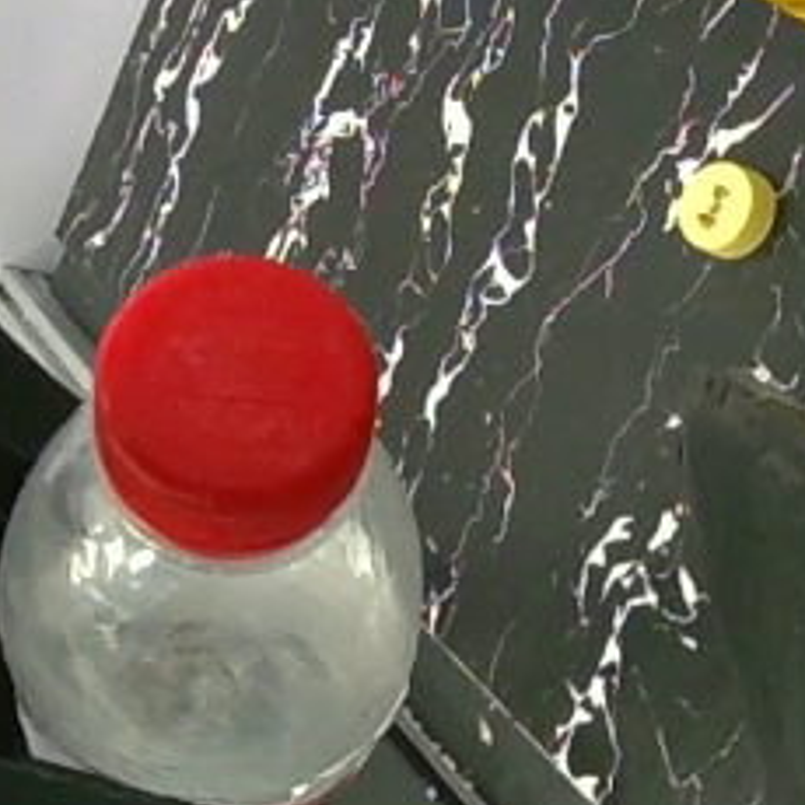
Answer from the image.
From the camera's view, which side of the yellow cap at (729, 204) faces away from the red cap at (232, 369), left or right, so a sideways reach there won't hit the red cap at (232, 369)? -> right
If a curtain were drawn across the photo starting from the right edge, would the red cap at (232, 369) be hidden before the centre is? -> no
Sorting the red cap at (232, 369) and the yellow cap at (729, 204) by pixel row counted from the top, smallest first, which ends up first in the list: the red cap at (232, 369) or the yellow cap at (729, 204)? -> the yellow cap
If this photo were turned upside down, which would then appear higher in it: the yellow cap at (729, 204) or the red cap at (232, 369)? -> the red cap
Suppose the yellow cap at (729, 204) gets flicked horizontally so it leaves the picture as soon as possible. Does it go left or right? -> right
